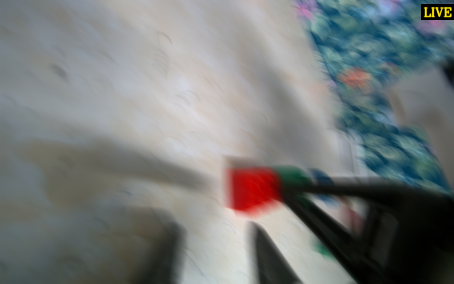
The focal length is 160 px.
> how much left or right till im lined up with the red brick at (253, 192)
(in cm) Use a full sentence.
The off-center distance of the red brick at (253, 192) from the gripper centerline is 2.8 cm to the right.
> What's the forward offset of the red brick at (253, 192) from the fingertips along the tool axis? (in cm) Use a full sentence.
Counting only the direction the gripper points, the red brick at (253, 192) is ahead of the jaw tips by 3.5 cm.
